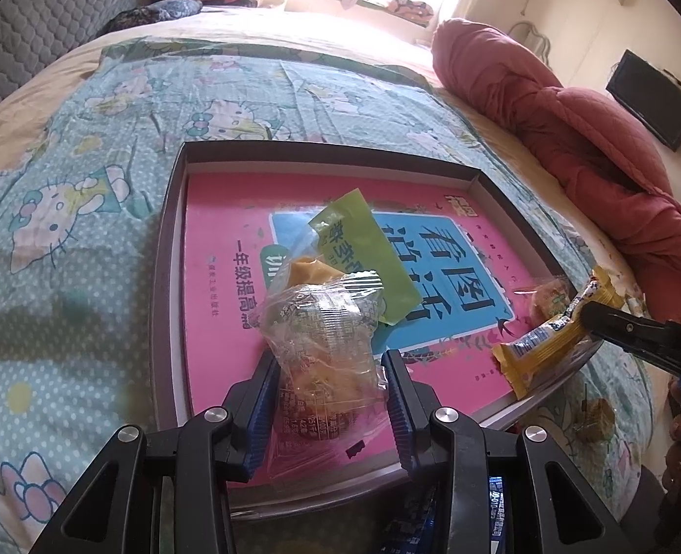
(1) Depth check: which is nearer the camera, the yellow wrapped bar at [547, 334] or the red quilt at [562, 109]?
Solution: The yellow wrapped bar.
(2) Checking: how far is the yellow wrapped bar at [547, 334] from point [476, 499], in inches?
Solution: 6.1 inches.
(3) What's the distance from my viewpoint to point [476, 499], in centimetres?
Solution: 4.7 centimetres.
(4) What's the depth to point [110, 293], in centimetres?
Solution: 12.9 centimetres.
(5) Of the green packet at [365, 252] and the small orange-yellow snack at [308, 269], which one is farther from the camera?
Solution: The green packet.
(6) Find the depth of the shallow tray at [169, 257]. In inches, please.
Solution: 5.5 inches.
